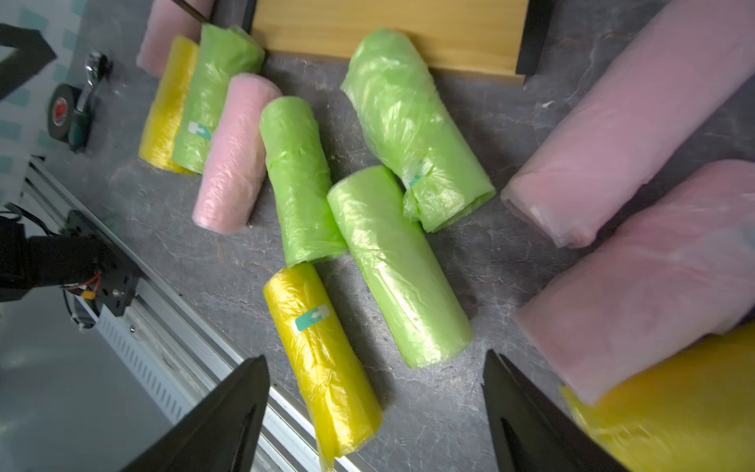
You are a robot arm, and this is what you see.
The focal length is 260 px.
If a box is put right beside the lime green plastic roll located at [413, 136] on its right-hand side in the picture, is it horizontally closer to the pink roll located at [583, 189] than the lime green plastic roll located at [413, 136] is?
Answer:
Yes.
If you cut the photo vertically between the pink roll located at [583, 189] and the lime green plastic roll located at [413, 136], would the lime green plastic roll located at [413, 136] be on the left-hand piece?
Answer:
Yes.
